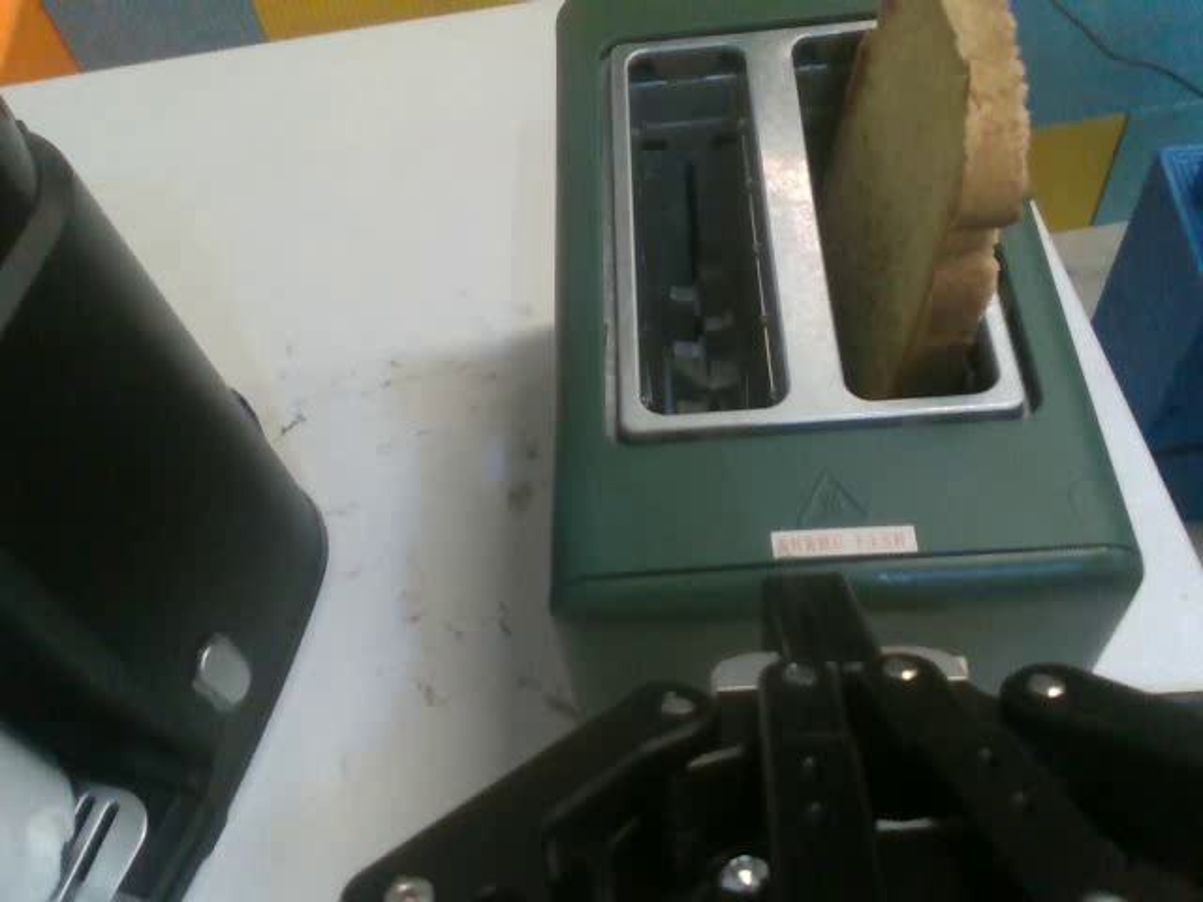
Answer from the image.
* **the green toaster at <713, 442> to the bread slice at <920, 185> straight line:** 85 mm
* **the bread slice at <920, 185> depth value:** 281 mm
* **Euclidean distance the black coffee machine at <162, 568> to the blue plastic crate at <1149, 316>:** 737 mm
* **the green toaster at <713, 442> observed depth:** 259 mm
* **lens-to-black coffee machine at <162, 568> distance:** 332 mm
